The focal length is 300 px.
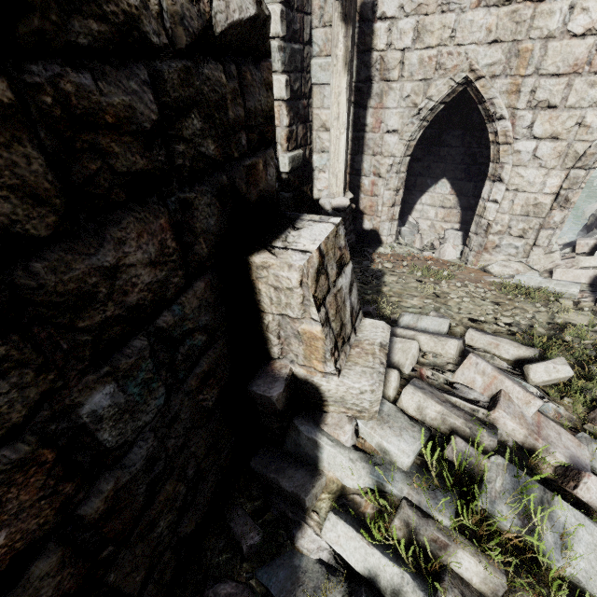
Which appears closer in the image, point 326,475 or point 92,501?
point 92,501

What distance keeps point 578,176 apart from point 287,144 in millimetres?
4936

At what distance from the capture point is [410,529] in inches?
74.7

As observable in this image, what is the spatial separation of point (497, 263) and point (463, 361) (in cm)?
356

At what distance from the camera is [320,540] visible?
208cm

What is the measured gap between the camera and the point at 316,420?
250 cm

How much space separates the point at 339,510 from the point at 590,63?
6396 mm

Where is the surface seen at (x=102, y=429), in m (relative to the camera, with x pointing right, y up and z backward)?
(-0.80, -0.53, -1.22)

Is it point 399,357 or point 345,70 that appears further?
point 345,70

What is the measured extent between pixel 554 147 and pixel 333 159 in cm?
351

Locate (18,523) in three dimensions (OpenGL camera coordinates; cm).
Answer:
(-92, -74, -98)

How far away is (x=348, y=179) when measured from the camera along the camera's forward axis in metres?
6.68

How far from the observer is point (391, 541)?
1.86 m

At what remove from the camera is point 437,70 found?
4.96 metres

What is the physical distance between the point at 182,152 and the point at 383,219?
19.7ft

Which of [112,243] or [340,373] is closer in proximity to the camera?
[112,243]

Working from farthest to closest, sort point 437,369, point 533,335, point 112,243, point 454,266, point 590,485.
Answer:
1. point 454,266
2. point 533,335
3. point 437,369
4. point 590,485
5. point 112,243

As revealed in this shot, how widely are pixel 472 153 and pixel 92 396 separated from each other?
9.64 meters

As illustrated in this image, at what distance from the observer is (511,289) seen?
4.77 metres

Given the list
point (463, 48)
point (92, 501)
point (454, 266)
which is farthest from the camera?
point (454, 266)

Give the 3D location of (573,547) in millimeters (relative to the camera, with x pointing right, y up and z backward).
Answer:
(1634, -1479, -1775)

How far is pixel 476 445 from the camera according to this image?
2068 mm

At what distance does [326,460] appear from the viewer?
2334 millimetres
